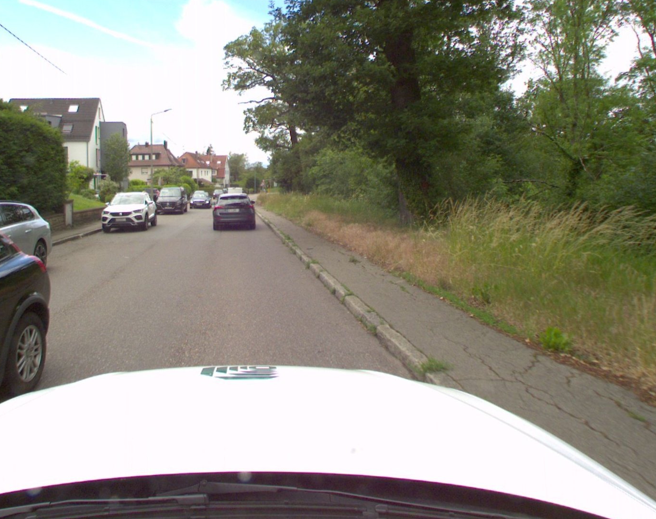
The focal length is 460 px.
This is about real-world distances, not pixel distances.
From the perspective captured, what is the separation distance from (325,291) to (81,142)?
53698 millimetres

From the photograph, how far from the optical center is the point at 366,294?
23.0ft

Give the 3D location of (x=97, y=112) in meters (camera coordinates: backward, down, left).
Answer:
(-54.17, -18.56, 29.96)

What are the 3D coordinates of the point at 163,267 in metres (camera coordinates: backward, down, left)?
(-9.50, 0.21, 3.51)

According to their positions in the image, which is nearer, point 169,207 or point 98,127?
point 169,207

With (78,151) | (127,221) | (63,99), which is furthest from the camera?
(63,99)

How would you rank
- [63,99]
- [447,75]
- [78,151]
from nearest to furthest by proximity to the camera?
1. [447,75]
2. [78,151]
3. [63,99]

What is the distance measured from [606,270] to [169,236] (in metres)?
13.1

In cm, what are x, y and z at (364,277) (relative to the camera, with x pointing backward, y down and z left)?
(-825, 27, -53)

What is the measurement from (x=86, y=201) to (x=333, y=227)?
1956 centimetres

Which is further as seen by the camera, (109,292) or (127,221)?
(127,221)

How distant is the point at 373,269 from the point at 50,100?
6105cm

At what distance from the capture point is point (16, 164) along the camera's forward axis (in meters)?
13.0

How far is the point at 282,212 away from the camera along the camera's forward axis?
1068 inches

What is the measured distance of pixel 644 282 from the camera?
21.6ft

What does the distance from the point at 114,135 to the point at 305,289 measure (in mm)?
55343

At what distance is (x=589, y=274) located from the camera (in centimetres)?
724

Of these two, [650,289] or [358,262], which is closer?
[650,289]

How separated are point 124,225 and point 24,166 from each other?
467cm

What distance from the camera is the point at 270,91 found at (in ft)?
48.1

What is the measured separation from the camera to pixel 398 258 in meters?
9.09

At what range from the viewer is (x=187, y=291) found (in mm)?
7214

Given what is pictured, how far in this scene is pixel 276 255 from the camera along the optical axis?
11689mm
